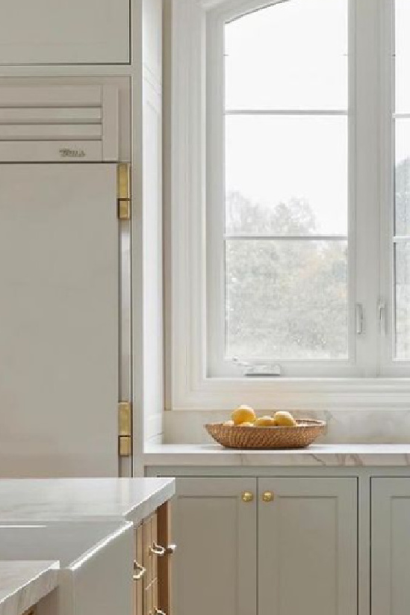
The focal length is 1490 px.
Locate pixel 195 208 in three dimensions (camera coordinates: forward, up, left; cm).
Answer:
(495, 33, 3)

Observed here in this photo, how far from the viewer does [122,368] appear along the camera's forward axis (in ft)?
14.2

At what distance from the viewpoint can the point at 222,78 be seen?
5.04 m

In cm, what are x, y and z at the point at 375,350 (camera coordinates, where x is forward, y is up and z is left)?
(498, -14, -57)

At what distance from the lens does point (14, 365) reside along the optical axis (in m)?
4.33

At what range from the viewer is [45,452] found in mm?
4327

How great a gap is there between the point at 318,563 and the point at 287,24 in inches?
71.8

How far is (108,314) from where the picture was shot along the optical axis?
433 cm

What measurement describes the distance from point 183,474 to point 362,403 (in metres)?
0.76

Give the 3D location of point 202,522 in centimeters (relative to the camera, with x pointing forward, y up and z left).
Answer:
(445, -64, 1)

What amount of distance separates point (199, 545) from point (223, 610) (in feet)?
0.69

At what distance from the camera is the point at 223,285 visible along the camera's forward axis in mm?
5019

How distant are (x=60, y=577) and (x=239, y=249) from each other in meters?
2.94

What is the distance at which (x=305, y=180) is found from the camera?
5.04 meters

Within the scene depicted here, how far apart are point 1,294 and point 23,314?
0.28ft

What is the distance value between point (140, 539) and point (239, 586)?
1437mm

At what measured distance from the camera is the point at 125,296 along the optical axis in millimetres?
4345

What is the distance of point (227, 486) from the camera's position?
4.45m
